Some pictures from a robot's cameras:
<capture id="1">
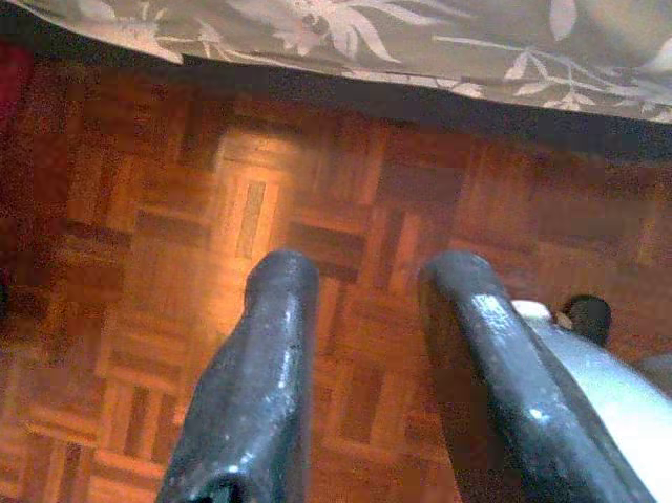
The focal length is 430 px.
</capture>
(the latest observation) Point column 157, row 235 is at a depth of 70.4 cm.
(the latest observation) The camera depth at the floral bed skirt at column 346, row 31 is 37.7 cm.
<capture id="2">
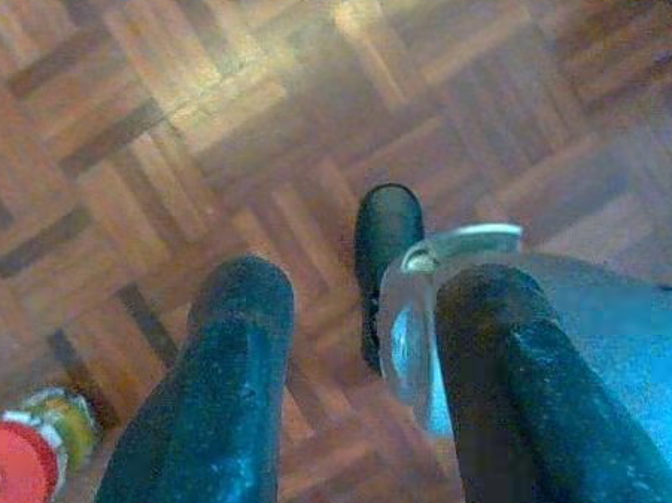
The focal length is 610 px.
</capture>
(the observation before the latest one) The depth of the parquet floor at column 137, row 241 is 71.0 cm.
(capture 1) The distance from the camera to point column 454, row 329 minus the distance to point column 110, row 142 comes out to -62.9 cm.
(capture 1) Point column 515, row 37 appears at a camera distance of 33.7 cm.
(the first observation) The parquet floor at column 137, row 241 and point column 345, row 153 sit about 37.6 cm from each other.
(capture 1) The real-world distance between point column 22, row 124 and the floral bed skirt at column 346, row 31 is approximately 64.3 cm.
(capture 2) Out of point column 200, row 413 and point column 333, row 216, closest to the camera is point column 200, row 413.
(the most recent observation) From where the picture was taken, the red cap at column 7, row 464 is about 54.8 cm away.
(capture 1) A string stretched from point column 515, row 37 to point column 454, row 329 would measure 34.2 cm.
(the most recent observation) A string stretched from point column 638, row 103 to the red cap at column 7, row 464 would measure 72.1 cm.
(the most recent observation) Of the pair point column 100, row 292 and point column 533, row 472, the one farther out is point column 100, row 292.
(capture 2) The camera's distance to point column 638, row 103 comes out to 63.2 cm.
